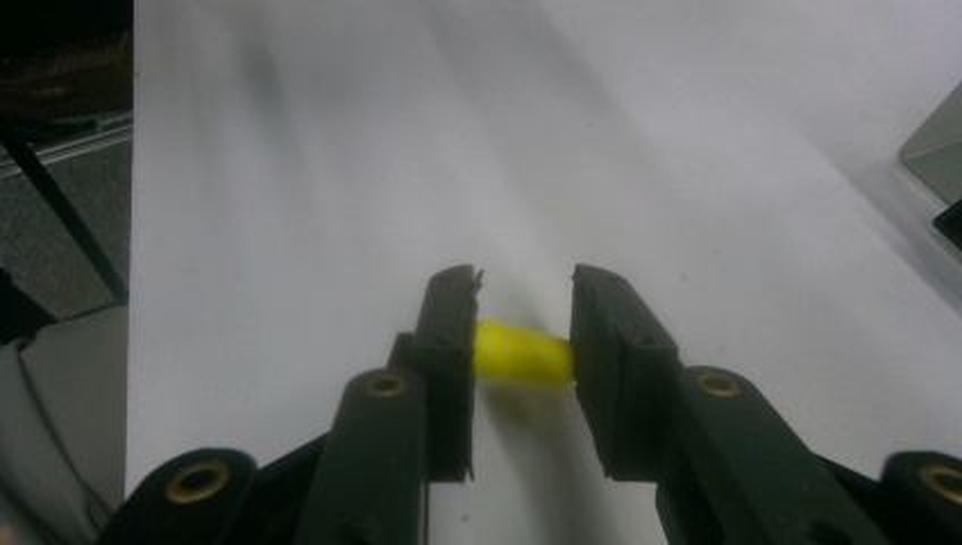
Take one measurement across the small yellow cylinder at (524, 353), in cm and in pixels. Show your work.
Actual size ≈ 1.0 cm
Edge pixels: (520, 385), (528, 329)
Size in pixels = sqrt((528 - 520)^2 + (385 - 329)^2) = 57 px
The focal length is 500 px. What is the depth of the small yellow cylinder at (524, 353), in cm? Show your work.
Depth = focal length * actual size / size in pixels = 500 * 1.0 / 57 = 8.8 cm
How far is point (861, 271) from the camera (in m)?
0.13
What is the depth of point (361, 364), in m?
0.12
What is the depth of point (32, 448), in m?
0.19
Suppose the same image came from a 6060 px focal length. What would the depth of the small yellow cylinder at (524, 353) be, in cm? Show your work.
Depth = focal length * actual size / size in pixels = 6060 * 1.0 / 57 = 106.3 cm
